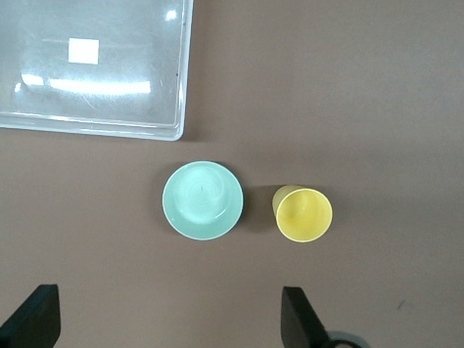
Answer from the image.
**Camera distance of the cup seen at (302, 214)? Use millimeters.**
580 mm

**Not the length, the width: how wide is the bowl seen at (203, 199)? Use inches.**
4.9 in

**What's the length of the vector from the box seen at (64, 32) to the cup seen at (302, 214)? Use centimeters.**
45.7 cm

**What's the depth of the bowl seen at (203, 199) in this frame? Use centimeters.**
60.6 cm

